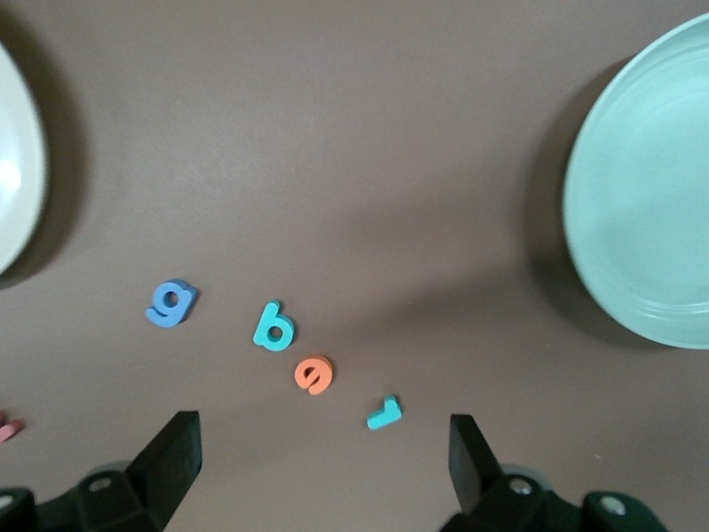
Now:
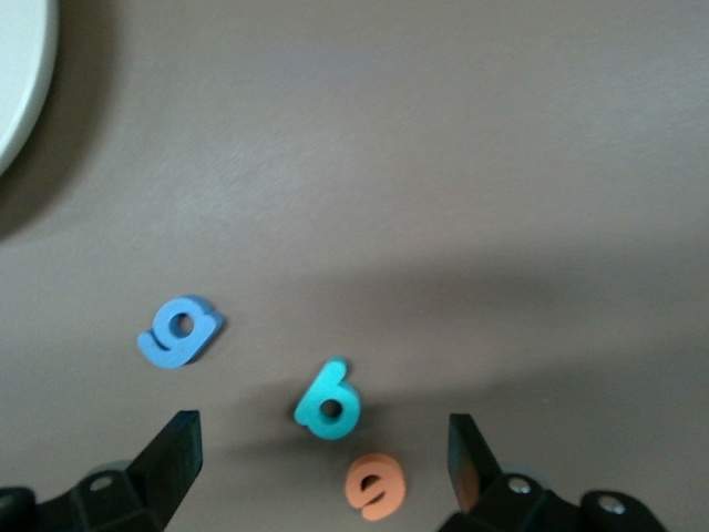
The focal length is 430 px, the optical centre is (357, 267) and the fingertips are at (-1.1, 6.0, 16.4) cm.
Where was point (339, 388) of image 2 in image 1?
[277, 318]
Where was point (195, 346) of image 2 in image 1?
[182, 310]
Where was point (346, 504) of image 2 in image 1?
[297, 388]
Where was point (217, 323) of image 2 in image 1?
[193, 293]
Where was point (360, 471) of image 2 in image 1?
[302, 365]
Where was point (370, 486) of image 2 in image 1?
[310, 373]
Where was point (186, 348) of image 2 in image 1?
[177, 313]
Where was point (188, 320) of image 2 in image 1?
[174, 295]
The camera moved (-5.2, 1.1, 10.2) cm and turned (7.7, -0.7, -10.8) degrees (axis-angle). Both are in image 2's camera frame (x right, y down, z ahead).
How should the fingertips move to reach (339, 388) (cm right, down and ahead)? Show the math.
Same point in image 1: (277, 318)
Lens distortion: small
Without the rotation = (277, 318) rotated by (-7.7, 0.7, 10.8) degrees = (267, 361)
Parallax in x = 267 − 339 = -72 px
Pixels from centre = 267 − 357 = -90 px
Depth = (focal length × move right − pixels from centre × move ahead) ÷ parallax = (430 × (-5.2) − (-90) × 10.2) ÷ (-72) = (-2236 − (-918)) ÷ (-72) = -1318 ÷ (-72) = 18.3 cm
Right of the camera = (x − centre x) × depth ÷ focal length = (339 − 357) × 18.3 ÷ 430 = -0.8 cm
Down from the camera = (y − centre y) × depth ÷ focal length = (388 − 267) × 18.3 ÷ 430 = 5.1 cm
Offset = (right, down, depth) − fingertips = (-0.8, 5.1, 18.3) − (-1.1, 6.0, 16.4) = (0.3, -0.9, 1.9) cm
Would closing now pinch that exact spot? no
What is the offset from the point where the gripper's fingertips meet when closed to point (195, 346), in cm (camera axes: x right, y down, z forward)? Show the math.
Same point in image 1: (182, 310)
Lens distortion: small
Without the rotation = (182, 310) rotated by (-7.7, 0.7, 10.8) degrees = (175, 335)
Parallax in x = 175 − 195 = -20 px
Pixels from centre = 175 − 357 = -182 px
Depth = (focal length × move right − pixels from centre × move ahead) ÷ parallax = (430 × (-5.2) − (-182) × 10.2) ÷ (-20) = (-2236 − (-1856.4)) ÷ (-20) = -379.6 ÷ (-20) = 19.0 cm
Right of the camera = (x − centre x) × depth ÷ focal length = (195 − 357) × 19.0 ÷ 430 = -7.2 cm
Down from the camera = (y − centre y) × depth ÷ focal length = (346 − 267) × 19.0 ÷ 430 = 3.5 cm
Offset = (right, down, depth) − fingertips = (-7.2, 3.5, 19.0) − (-1.1, 6.0, 16.4) = (-6.1, -2.5, 2.6) cm
Would closing now pinch that exact spot? no
